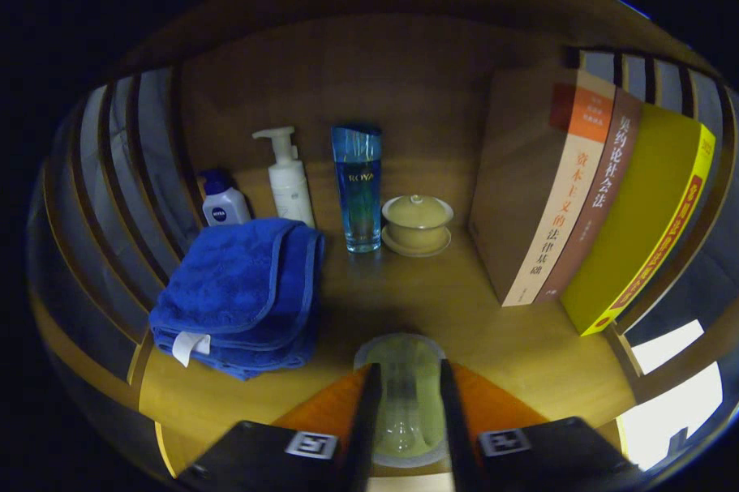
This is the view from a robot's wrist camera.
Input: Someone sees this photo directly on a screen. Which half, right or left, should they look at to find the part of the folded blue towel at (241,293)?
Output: left
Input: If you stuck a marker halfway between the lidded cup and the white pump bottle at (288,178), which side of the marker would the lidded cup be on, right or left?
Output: right
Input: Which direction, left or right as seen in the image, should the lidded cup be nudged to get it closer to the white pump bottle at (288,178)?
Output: left
